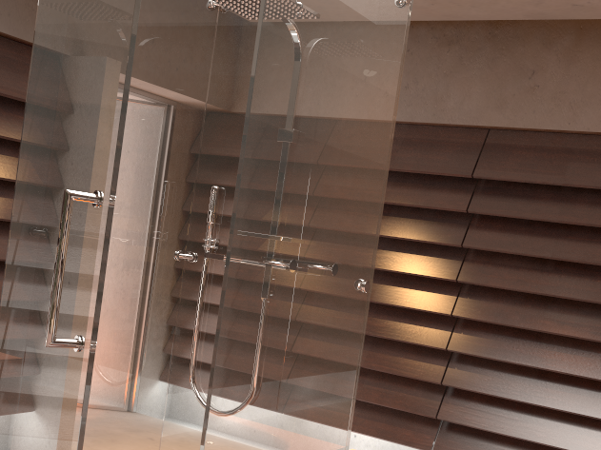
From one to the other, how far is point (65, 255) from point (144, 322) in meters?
1.33

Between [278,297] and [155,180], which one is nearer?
[278,297]

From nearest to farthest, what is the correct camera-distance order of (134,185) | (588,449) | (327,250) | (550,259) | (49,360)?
(49,360)
(327,250)
(134,185)
(588,449)
(550,259)

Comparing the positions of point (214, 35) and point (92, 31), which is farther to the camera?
point (214, 35)

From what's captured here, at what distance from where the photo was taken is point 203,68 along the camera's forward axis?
11.7ft

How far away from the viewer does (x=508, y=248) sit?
440 centimetres

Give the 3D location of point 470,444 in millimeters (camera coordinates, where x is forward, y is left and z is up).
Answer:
(4447, -916, -1181)

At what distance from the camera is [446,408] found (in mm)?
4522

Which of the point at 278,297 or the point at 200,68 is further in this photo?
the point at 200,68

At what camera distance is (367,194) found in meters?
3.00

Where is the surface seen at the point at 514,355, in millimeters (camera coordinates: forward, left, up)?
(4342, -1119, -680)

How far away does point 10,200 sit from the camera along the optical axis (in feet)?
13.5

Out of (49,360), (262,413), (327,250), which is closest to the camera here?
(49,360)

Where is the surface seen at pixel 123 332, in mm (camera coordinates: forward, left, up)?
(3306, 692, -421)

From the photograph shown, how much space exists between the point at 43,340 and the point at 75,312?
263 millimetres

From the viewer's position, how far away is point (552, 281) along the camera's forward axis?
4295 mm

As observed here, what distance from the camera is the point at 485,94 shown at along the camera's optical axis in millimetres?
4628

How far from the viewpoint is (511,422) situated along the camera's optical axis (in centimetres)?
433

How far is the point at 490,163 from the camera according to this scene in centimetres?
454

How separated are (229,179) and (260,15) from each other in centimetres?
120

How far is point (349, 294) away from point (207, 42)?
1.28 meters

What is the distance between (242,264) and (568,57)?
8.92ft

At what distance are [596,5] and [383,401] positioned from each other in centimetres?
233
